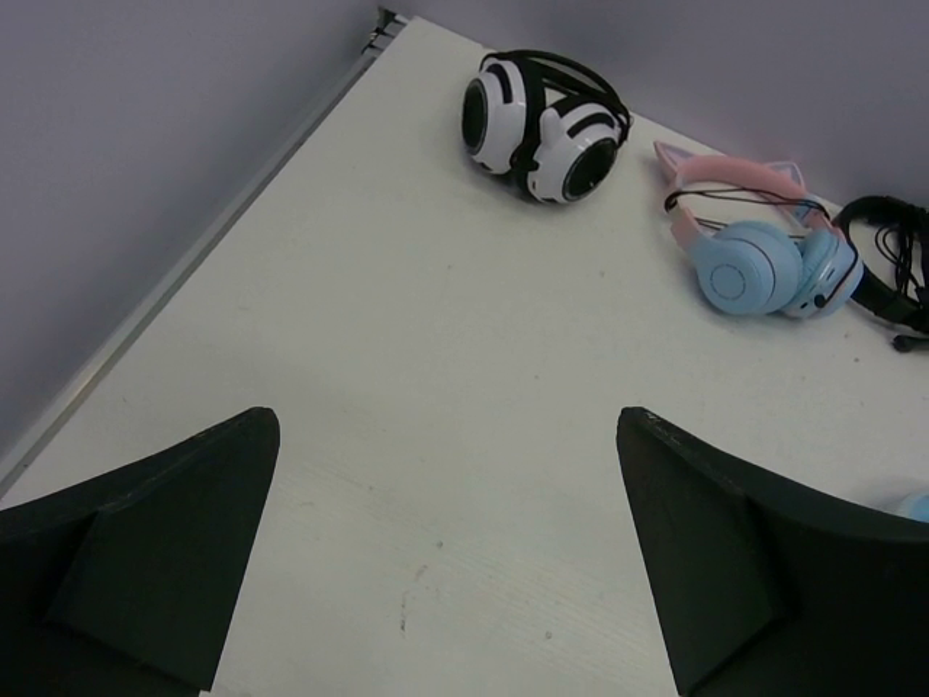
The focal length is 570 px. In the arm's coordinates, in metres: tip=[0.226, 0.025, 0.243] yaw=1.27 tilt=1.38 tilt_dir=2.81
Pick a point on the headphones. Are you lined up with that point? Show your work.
Headphones: pixel (559, 148)
Where the gripper would land, going straight down: (394, 565)
Error right in the picture: about 0.115 m
Error up in the picture: about 0.322 m
Picture right, in the arm's axes = (cos(yaw), sin(yaw)) = (cos(1.27), sin(1.27)) = (0.296, 0.955)
Picture up, in the arm's axes = (-sin(yaw), cos(yaw)) = (-0.955, 0.296)
Move = error right * picture right + error up * picture up = 0.115 * (0.296, 0.955) + 0.322 * (-0.955, 0.296) = (-0.273, 0.205) m
Target = tip + move = (0.226, 0.025) + (-0.273, 0.205) = (-0.047, 0.230) m
Length of the move = sqrt((-0.273)^2 + 0.205^2) = 0.341 m
Lined up (within 0.02 m)? 0.341 >= 0.02, so no
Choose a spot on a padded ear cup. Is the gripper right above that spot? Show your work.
Padded ear cup: pixel (749, 267)
Where the gripper would land, going straight down: (394, 565)
Error right in the picture: about 0.278 m
Error up in the picture: about 0.232 m
Picture right, in the arm's axes = (cos(yaw), sin(yaw)) = (cos(1.27), sin(1.27)) = (0.296, 0.955)
Picture up, in the arm's axes = (-sin(yaw), cos(yaw)) = (-0.955, 0.296)
Move = error right * picture right + error up * picture up = 0.278 * (0.296, 0.955) + 0.232 * (-0.955, 0.296) = (-0.139, 0.334) m
Target = tip + move = (0.226, 0.025) + (-0.139, 0.334) = (0.087, 0.359) m
Length of the move = sqrt((-0.139)^2 + 0.334^2) = 0.362 m
Lined up (within 0.02 m)? 0.362 >= 0.02, so no
